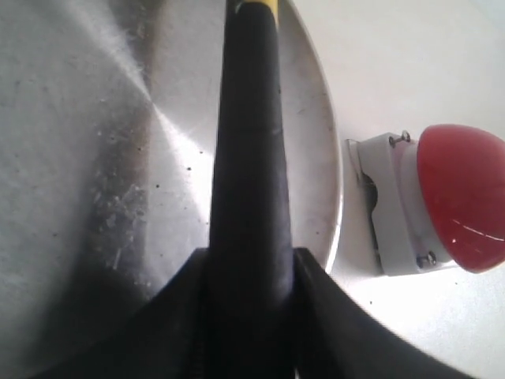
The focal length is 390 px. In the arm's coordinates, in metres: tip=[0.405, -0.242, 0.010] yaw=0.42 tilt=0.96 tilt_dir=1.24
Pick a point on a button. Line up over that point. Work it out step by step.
Button: at (461, 197)
Where the gripper would land: (190, 277)
Offset right in the image ≈ 0.133 m
Offset up in the image ≈ 0.043 m
Image right, in the arm's axes = (cos(yaw), sin(yaw)) = (cos(0.42), sin(0.42)) = (0.913, 0.408)
Image up, in the arm's axes = (-sin(yaw), cos(yaw)) = (-0.408, 0.913)
Move = offset right * image right + offset up * image up = 0.133 * (0.913, 0.408) + 0.043 * (-0.408, 0.913) = (0.104, 0.094) m
New position = tip + move = (0.405, -0.242) + (0.104, 0.094) = (0.509, -0.148) m
Distance to move = sqrt(0.104^2 + 0.094^2) = 0.140 m
Already lined up (within 0.02 m)? 0.140 >= 0.02, so no
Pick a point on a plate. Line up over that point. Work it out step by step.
Plate: at (87, 158)
Where the gripper would land: (190, 277)
Offset right in the image ≈ -0.041 m
Offset up in the image ≈ 0.037 m
Image right, in the arm's axes = (cos(yaw), sin(yaw)) = (cos(0.42), sin(0.42)) = (0.913, 0.408)
Image up, in the arm's axes = (-sin(yaw), cos(yaw)) = (-0.408, 0.913)
Move = offset right * image right + offset up * image up = -0.041 * (0.913, 0.408) + 0.037 * (-0.408, 0.913) = (-0.053, 0.017) m
New position = tip + move = (0.405, -0.242) + (-0.053, 0.017) = (0.352, -0.225) m
Distance to move = sqrt((-0.053)^2 + 0.017^2) = 0.056 m
Already lined up (within 0.02 m)? 0.056 >= 0.02, so no
